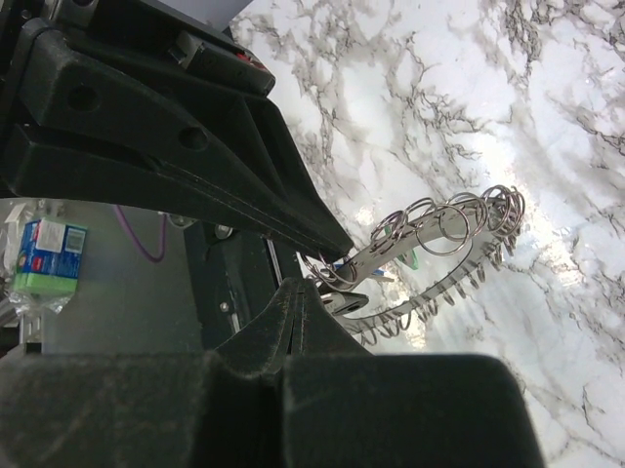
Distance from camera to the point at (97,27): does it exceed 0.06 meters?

yes

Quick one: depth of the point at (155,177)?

0.13 meters

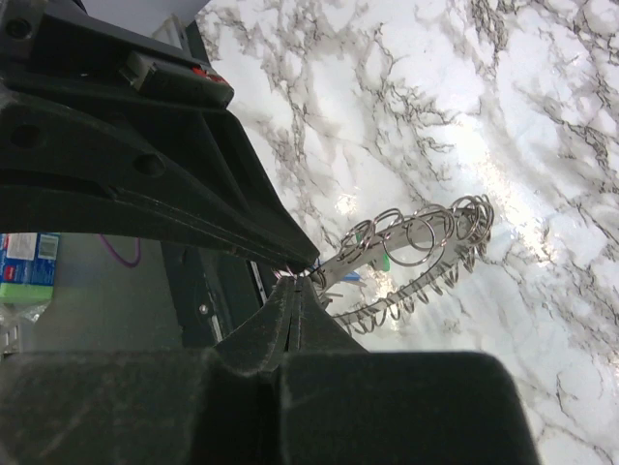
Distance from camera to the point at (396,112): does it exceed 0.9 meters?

no

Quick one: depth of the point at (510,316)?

0.30 meters

